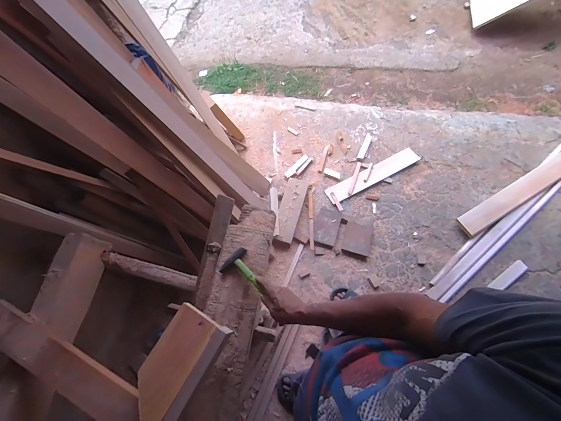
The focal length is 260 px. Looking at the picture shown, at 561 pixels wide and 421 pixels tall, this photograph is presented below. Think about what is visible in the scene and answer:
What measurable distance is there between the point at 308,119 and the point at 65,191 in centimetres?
139.3

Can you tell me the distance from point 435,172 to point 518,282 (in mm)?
694

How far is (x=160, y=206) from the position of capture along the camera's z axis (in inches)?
40.60

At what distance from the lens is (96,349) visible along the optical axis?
1.140 meters

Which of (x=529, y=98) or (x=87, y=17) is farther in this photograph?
(x=529, y=98)

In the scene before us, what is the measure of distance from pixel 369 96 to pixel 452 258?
125.9cm

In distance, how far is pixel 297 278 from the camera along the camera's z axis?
1390mm

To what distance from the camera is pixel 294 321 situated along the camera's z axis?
0.569 meters

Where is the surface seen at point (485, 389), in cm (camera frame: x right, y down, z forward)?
(15.8, 13.8, 20.4)

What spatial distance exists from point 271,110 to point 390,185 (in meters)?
0.922

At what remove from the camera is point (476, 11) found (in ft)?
6.687

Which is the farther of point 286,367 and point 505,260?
point 505,260

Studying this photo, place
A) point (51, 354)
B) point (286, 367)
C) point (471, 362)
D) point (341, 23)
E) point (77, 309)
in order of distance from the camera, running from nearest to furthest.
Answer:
point (471, 362)
point (51, 354)
point (77, 309)
point (286, 367)
point (341, 23)

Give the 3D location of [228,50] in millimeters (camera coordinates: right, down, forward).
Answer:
(-433, -1341, 2214)

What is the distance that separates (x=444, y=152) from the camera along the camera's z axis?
161.1cm

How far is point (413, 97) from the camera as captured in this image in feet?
6.201

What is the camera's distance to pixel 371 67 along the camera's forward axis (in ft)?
6.644

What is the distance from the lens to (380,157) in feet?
5.303

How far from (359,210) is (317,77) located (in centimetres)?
115.5

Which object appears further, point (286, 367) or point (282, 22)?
point (282, 22)

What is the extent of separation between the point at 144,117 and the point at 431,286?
145.0 centimetres

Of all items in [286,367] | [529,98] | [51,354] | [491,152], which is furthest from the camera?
[529,98]

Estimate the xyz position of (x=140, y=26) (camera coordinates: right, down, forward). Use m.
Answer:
(-0.476, -0.622, 0.897)
